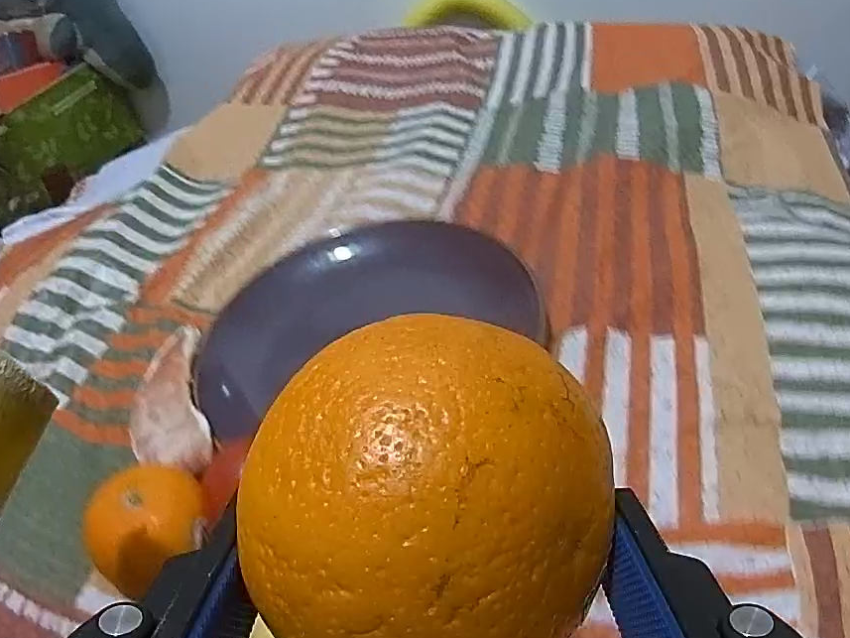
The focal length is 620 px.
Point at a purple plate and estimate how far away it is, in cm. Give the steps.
Pixel: (362, 277)
Opposite edges: (195, 365), (521, 262)
Apparent size = √((521 - 195)² + (365 - 262)²) = 342 px
True size ≈ 19.4 cm
Distance = focal length · true size / apparent size = 620 · 19.4 / 342 = 35.2 cm
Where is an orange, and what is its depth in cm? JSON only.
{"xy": [428, 478], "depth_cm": 7.5}
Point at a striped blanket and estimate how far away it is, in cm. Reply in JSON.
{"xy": [808, 425], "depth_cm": 25.3}
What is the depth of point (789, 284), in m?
0.32
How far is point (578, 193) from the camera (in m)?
0.41
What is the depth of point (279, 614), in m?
0.08
